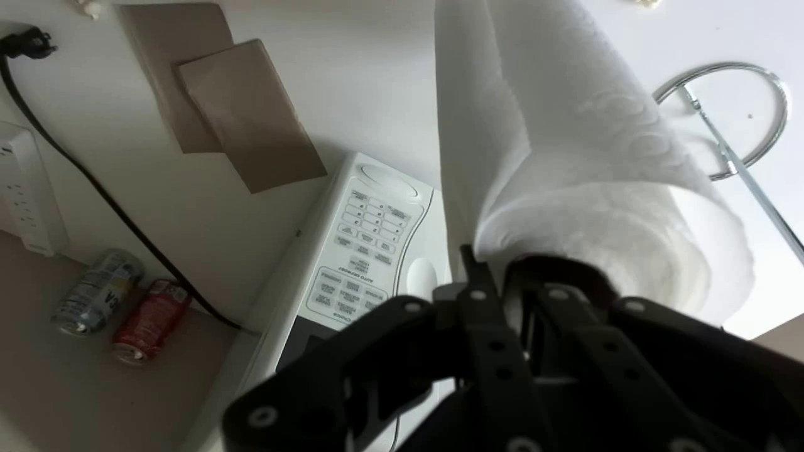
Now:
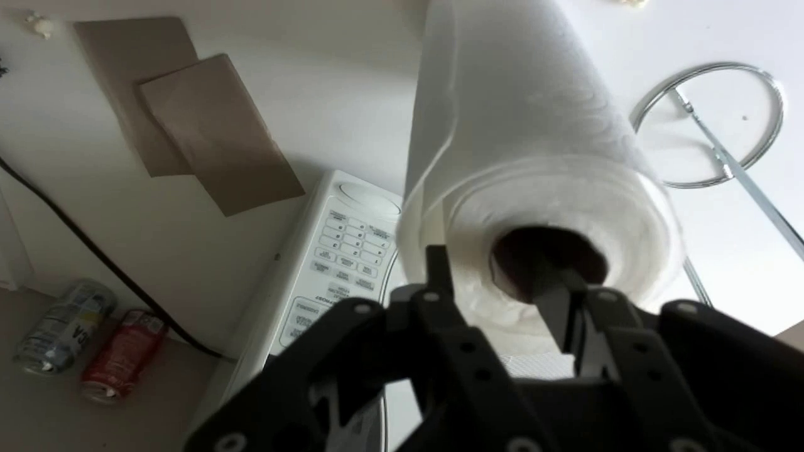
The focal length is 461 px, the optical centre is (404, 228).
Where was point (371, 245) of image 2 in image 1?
[389, 224]
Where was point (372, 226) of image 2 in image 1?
[391, 206]
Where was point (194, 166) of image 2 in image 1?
[225, 144]
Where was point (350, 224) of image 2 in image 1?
[371, 203]
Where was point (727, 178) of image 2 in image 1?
[731, 174]
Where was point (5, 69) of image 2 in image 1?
[55, 47]
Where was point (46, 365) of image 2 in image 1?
[81, 326]
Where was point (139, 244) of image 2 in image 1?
[169, 217]
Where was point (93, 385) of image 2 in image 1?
[123, 347]
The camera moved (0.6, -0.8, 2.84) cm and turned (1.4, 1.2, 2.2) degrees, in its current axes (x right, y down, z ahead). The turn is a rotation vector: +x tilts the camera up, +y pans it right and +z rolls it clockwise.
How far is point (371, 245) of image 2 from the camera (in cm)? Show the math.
Match in image 1: (389, 224)
Lens distortion: small
Without the rotation = (389, 224) rotated by (-1.4, -1.2, -2.2) degrees = (379, 236)
Disparity in y = 236 − 245 = -9 px, too small to triangulate
Depth by eye ≈ 40.6 cm
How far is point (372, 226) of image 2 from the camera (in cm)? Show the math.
Match in image 1: (391, 206)
Lens distortion: small
Without the rotation = (391, 206) rotated by (-1.4, -1.2, -2.2) degrees = (381, 218)
Disparity in x = 381 − 372 = 9 px, too small to triangulate
Depth by eye ≈ 42.5 cm
